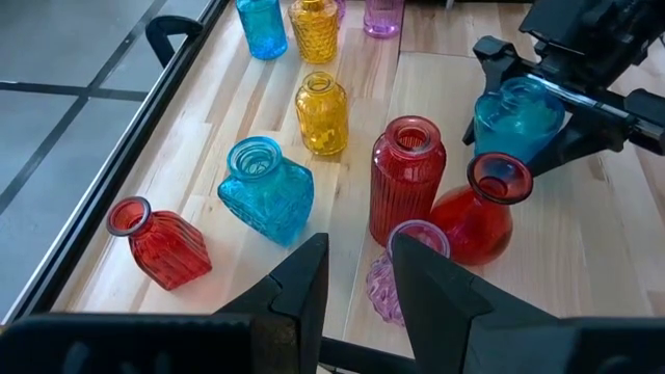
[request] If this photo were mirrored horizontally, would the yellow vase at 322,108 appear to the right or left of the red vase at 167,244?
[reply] Left
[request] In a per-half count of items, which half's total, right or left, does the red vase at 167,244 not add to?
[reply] Right
